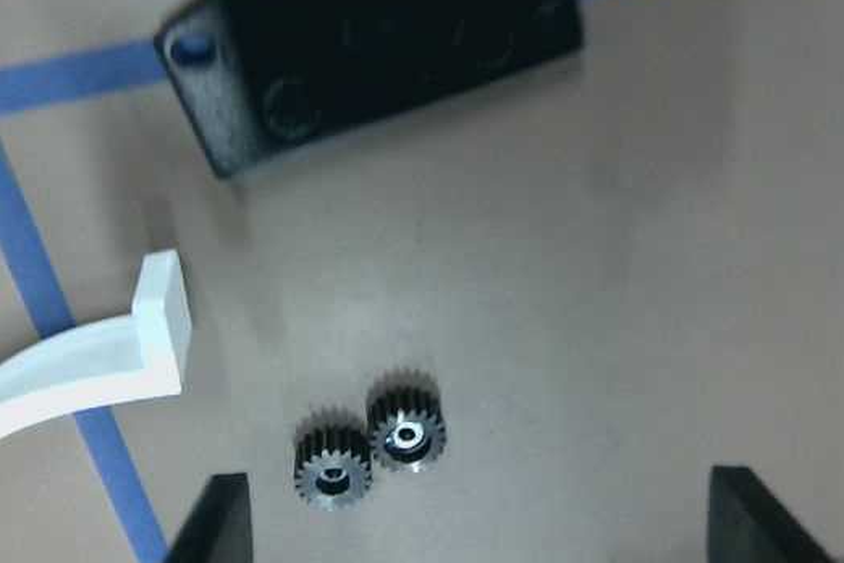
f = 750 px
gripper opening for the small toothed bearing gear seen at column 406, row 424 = 2 cm.
